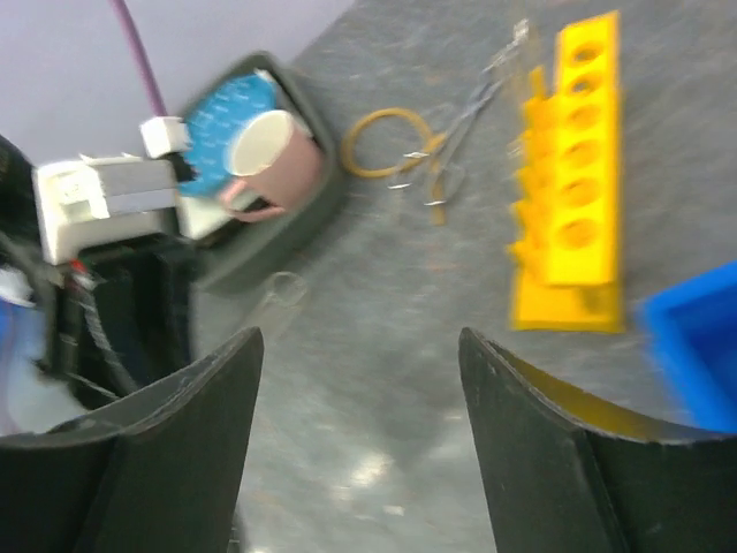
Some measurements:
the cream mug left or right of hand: Left.
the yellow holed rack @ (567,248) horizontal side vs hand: Right.
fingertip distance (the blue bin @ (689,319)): 233mm.
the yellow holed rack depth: 290mm.
